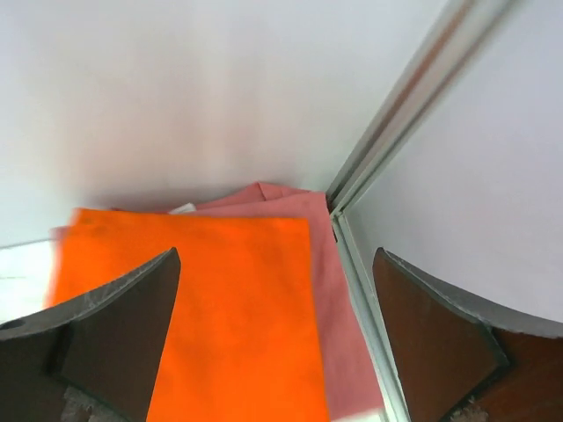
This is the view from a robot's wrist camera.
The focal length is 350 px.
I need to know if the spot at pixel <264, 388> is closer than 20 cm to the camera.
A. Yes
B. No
B.
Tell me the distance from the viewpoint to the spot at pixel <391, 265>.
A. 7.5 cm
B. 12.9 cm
B.
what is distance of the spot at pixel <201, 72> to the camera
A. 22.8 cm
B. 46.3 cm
A.
